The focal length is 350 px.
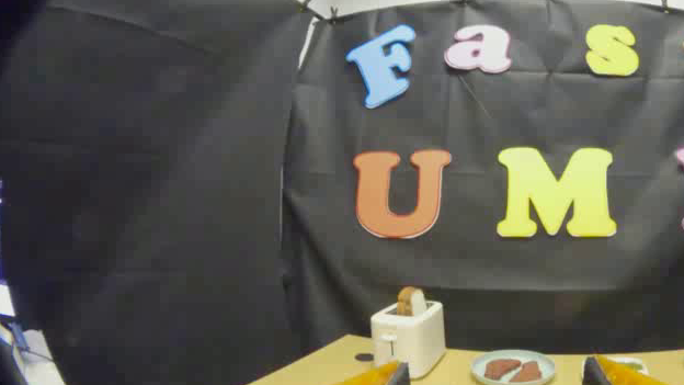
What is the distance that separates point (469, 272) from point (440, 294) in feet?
0.40

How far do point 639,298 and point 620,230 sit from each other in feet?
0.80

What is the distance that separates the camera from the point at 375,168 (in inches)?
46.39

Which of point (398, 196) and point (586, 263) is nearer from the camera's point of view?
point (586, 263)

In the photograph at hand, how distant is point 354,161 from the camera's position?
4.033ft

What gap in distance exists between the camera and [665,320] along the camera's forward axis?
610mm

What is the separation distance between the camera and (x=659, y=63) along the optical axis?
28.74 inches

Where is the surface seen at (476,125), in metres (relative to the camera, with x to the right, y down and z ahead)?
(0.406, -0.246, 1.031)

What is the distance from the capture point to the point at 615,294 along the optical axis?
716mm

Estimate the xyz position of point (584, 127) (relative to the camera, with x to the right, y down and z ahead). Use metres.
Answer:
(0.694, -0.242, 0.849)

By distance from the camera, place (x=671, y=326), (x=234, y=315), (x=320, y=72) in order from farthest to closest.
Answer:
(x=320, y=72) → (x=234, y=315) → (x=671, y=326)

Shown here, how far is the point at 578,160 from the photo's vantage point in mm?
852

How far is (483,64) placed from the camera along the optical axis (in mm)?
1057

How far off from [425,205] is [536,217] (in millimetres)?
341

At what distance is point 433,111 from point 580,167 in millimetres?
518

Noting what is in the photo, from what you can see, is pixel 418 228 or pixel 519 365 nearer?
pixel 519 365

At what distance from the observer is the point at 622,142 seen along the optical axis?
30.79 inches

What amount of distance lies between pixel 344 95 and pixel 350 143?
0.744ft

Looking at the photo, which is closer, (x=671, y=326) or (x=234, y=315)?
(x=671, y=326)

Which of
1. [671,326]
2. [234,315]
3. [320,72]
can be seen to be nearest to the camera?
[671,326]

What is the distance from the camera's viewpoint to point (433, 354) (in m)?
0.76

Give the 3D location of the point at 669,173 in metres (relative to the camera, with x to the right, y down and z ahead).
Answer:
(0.902, -0.086, 0.679)

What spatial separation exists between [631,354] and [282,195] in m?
1.30
